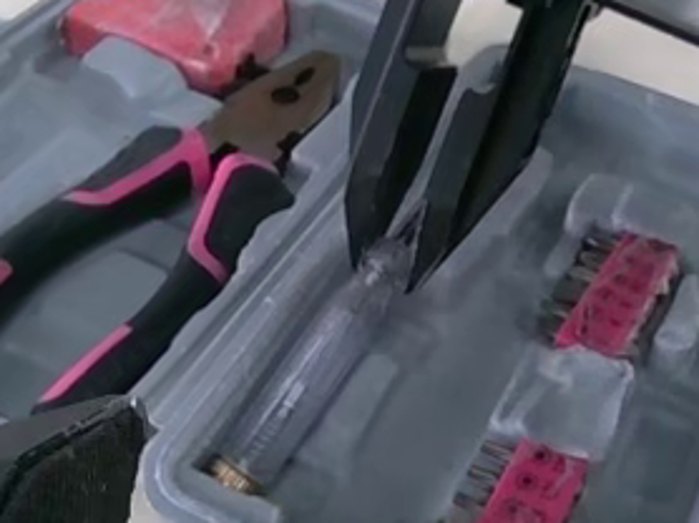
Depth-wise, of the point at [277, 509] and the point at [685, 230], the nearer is the point at [277, 509].
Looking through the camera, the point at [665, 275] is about 257 mm away.
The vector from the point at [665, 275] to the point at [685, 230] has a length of 23 mm.
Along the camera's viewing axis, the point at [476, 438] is 230 mm out.
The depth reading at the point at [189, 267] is 248 mm.
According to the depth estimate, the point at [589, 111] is 309 mm from the camera.
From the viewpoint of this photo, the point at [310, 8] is 337 mm away.
